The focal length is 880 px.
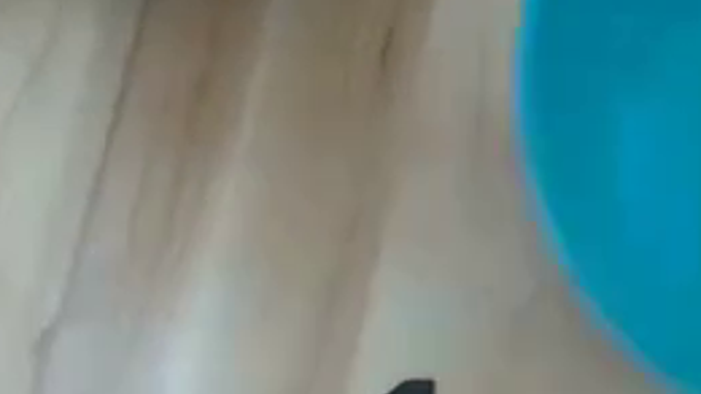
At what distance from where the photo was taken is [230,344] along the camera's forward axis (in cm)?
23.0

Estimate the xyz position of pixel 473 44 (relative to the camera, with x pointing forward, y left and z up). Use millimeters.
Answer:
(248, -35, 43)

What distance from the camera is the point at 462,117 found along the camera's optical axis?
0.24 m

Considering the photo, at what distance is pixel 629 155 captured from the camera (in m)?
0.22

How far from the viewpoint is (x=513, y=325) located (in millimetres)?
227

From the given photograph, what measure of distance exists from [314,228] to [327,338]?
0.097 ft

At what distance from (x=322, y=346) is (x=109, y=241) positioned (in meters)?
0.06

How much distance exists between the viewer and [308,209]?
238mm

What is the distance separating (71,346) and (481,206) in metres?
0.11

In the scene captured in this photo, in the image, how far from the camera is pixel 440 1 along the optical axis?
0.824ft

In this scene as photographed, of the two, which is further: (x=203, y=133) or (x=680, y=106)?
(x=203, y=133)

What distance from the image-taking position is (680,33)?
219mm

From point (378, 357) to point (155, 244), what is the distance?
65mm

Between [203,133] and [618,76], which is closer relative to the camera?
[618,76]

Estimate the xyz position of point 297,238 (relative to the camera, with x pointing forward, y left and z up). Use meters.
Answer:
(0.236, 0.013, -0.011)

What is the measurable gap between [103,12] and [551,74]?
13.2cm

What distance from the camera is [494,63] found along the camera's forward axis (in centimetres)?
24.6

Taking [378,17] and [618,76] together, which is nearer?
[618,76]

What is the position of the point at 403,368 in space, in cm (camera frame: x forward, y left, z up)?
(22.6, -1.4, -4.5)

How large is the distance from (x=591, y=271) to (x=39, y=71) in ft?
0.52

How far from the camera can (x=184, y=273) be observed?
23.5 cm
